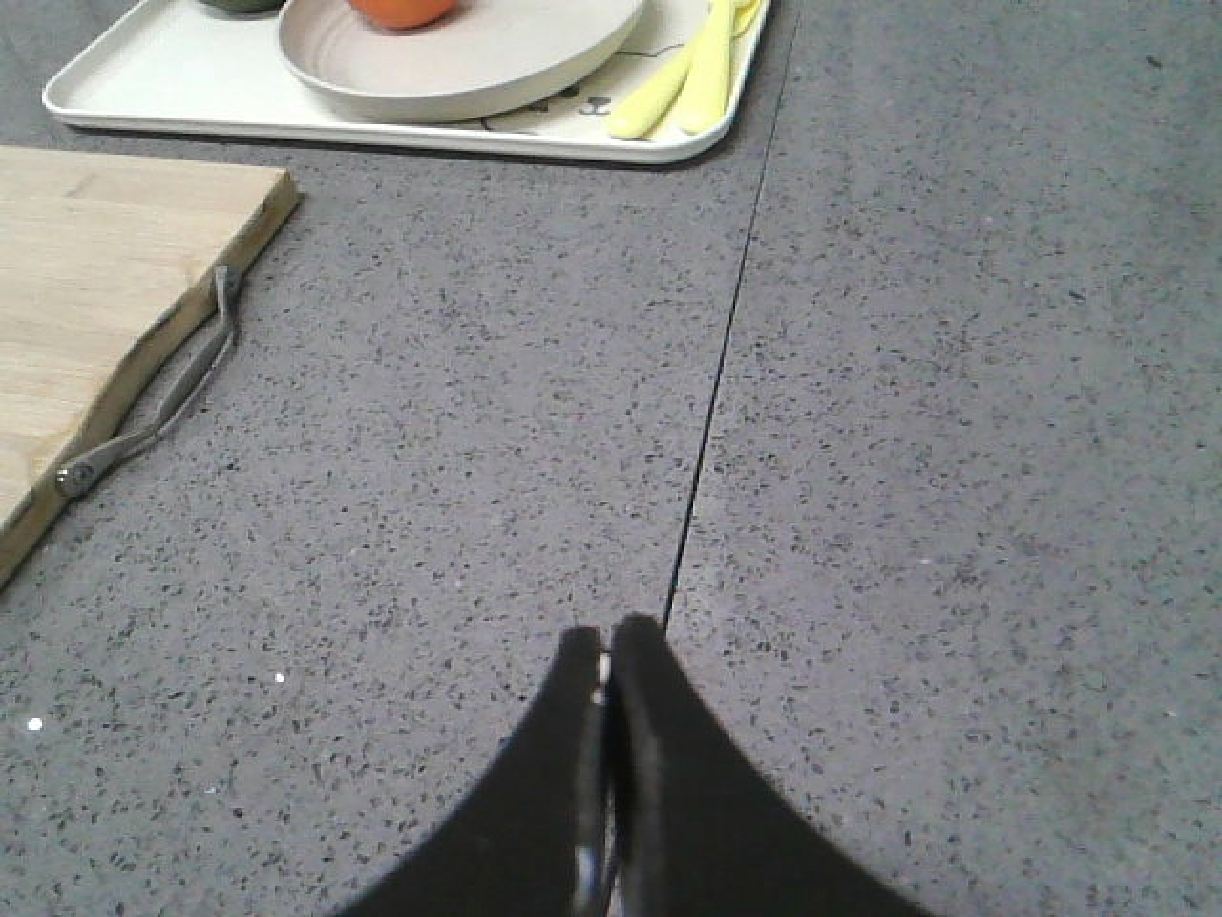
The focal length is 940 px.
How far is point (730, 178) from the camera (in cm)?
42.0
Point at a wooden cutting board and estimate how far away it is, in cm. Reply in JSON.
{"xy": [111, 239], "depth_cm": 41.2}
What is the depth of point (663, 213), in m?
0.410
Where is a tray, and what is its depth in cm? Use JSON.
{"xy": [176, 67], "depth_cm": 53.9}
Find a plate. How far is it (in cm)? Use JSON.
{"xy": [493, 56], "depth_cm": 50.9}
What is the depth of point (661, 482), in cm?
31.4
